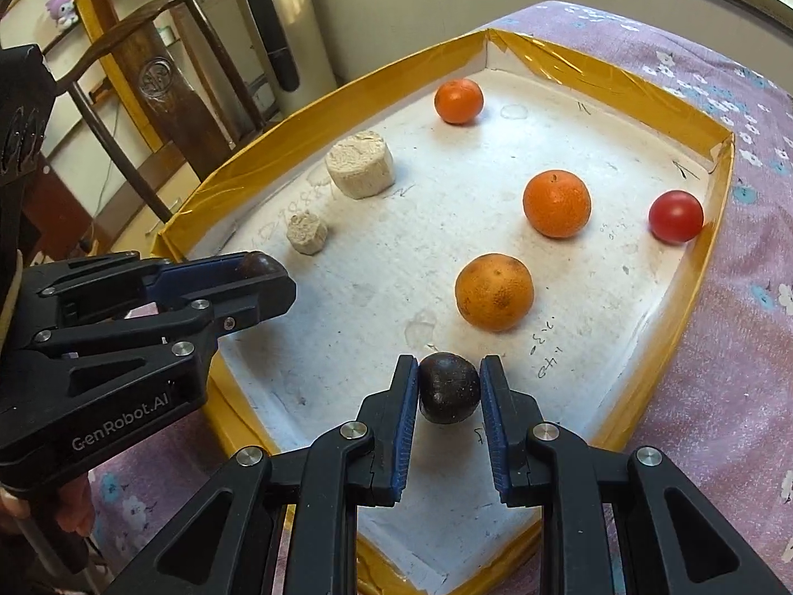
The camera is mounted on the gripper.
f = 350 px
| the pale fruit chunk at pixel (x=358, y=161) - width | 35 mm. |
| d(the orange at pixel (x=554, y=199), the pale fruit chunk at pixel (x=358, y=161)) | 103 mm. |
